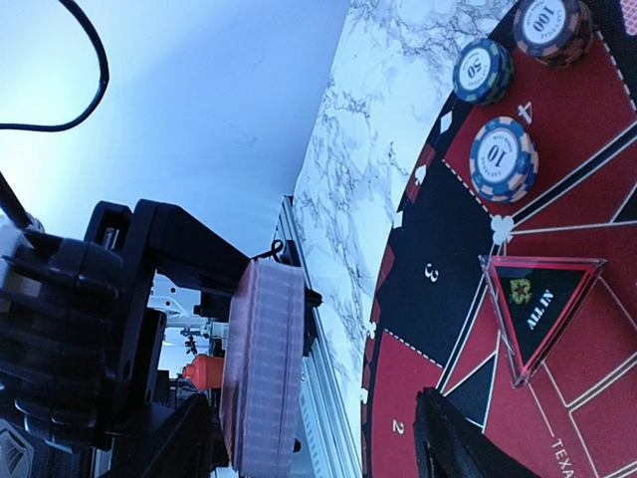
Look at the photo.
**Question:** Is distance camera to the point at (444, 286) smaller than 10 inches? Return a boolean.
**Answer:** True

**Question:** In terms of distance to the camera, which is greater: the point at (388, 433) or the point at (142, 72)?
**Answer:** The point at (142, 72).

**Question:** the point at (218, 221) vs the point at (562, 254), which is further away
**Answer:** The point at (218, 221).

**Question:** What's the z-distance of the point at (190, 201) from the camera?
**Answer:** 25.4 inches.

